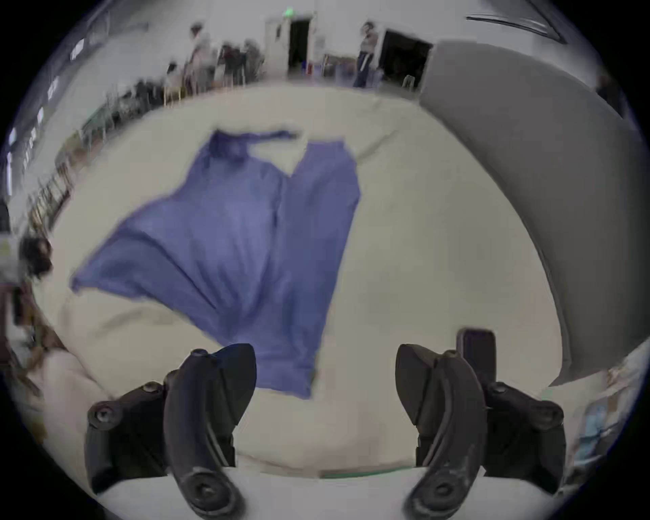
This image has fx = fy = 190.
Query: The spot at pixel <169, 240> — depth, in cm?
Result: 24.9cm
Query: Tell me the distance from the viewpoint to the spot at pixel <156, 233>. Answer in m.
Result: 0.253m
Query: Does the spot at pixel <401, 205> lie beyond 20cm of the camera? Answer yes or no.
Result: yes
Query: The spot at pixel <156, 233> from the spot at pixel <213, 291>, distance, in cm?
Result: 17.7cm
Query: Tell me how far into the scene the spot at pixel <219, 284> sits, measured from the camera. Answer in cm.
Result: 23.2cm
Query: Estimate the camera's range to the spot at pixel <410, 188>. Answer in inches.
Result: 13.9in
